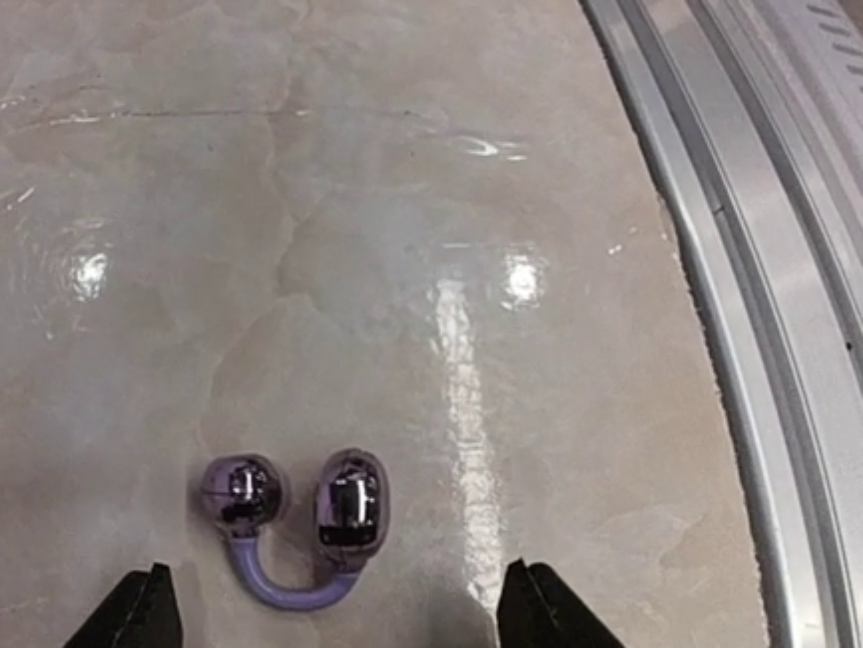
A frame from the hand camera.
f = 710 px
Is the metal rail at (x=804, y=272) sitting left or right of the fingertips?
right

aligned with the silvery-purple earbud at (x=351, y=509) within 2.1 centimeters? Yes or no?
yes

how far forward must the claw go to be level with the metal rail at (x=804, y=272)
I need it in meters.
0.067 meters

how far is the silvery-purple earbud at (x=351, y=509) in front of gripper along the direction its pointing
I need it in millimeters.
10 millimeters

